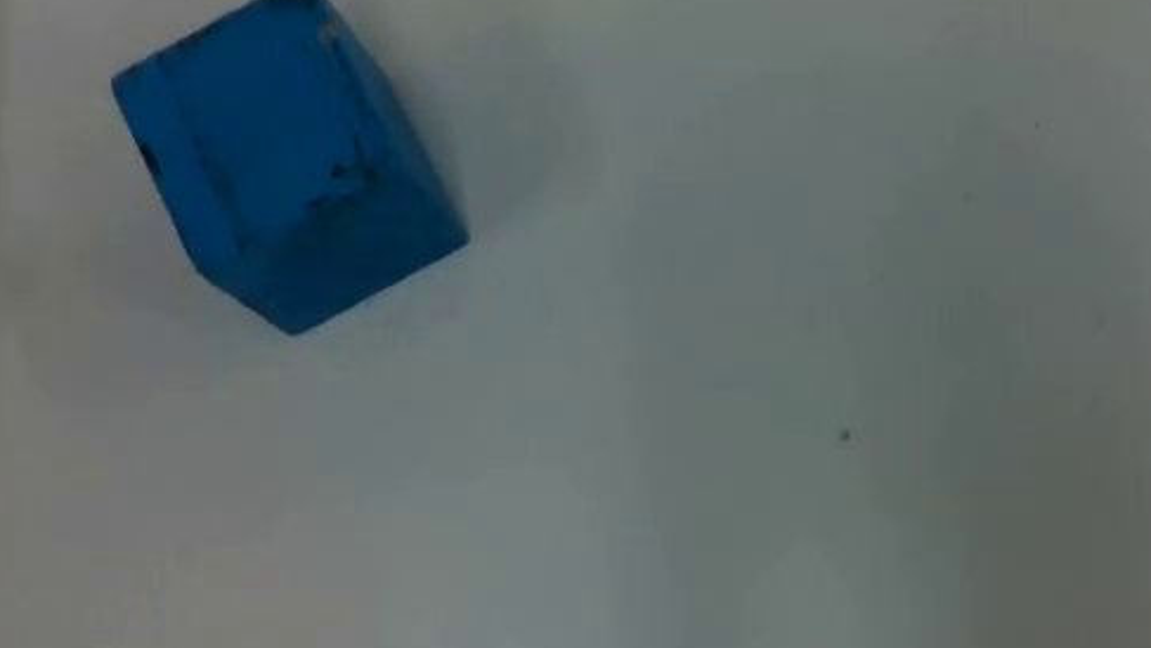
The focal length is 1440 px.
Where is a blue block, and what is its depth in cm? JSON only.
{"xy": [294, 176], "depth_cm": 29.9}
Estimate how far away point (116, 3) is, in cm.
36.9
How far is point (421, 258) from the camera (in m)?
0.340
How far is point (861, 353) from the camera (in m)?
0.331
